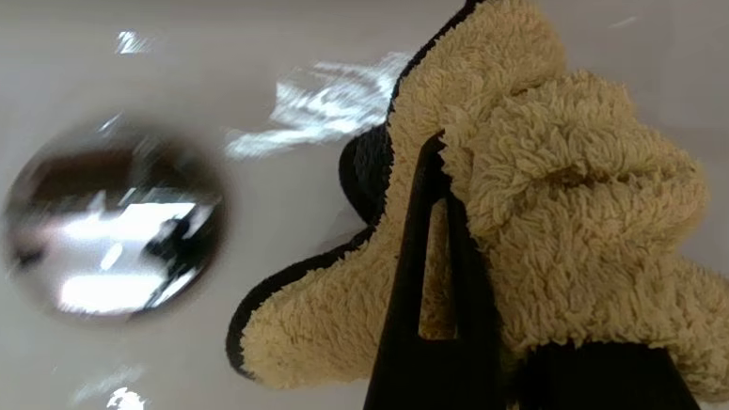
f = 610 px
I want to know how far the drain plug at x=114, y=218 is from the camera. 0.207m
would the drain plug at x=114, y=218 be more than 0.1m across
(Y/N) N
